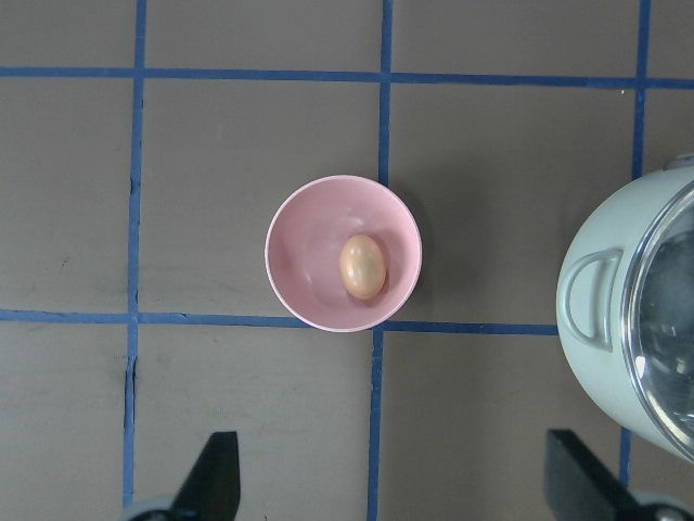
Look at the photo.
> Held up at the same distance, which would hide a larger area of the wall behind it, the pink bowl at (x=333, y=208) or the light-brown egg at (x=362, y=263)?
the pink bowl
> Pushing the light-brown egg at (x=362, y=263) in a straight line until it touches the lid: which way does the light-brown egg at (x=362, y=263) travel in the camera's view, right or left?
right
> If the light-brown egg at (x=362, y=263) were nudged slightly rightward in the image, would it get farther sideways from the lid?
no
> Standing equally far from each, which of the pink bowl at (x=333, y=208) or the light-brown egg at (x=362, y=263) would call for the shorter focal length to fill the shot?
the pink bowl
